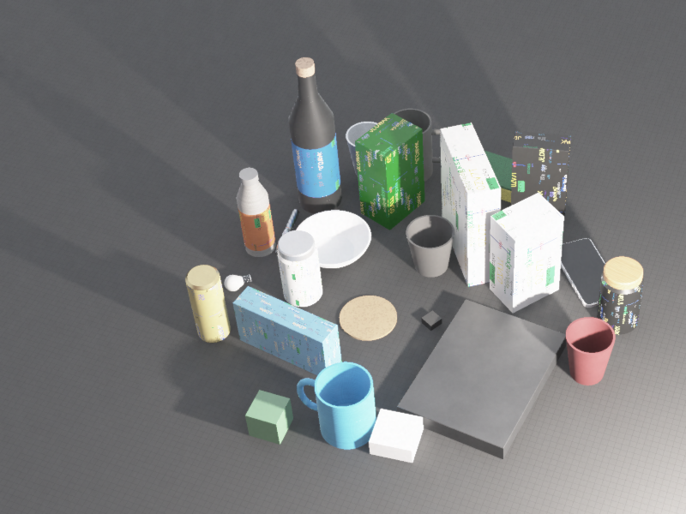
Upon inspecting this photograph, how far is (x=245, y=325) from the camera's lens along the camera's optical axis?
2.025 m

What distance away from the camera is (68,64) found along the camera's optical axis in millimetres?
2608

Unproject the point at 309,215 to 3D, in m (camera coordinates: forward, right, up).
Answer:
(2.255, -0.059, 0.073)

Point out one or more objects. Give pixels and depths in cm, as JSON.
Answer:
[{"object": "bottle", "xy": [314, 145], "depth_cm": 214.0}, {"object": "can", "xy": [207, 303], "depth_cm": 199.5}]

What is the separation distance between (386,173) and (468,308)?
26.5 cm

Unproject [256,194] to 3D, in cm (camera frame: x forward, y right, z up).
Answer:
(210.2, -14.0, 10.1)

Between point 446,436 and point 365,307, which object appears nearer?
point 446,436

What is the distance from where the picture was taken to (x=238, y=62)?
8.441 ft

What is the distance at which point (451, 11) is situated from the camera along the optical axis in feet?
8.657

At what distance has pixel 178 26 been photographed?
2672 millimetres

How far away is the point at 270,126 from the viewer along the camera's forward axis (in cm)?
242.9

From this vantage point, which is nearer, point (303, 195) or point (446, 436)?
point (446, 436)

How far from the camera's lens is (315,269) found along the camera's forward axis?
6.756 feet

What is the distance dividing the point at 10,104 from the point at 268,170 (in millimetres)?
567

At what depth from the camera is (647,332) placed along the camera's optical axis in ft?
6.620

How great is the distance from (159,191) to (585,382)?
84.8 centimetres

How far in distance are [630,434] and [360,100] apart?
0.890 m
